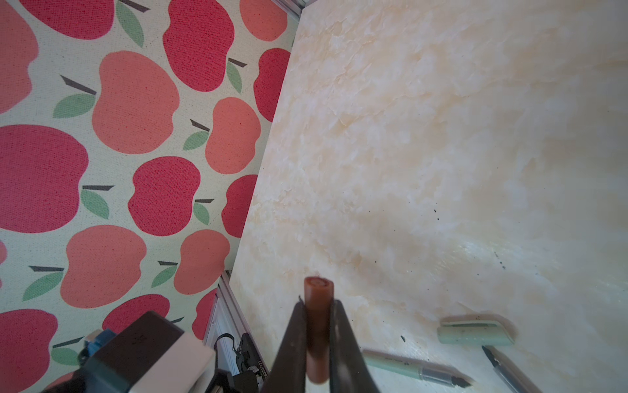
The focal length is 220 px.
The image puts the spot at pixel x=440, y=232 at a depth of 24cm.
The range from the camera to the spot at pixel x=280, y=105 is 56cm.
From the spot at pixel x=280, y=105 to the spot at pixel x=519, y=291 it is 53cm.
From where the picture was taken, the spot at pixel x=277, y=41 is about 60cm away.
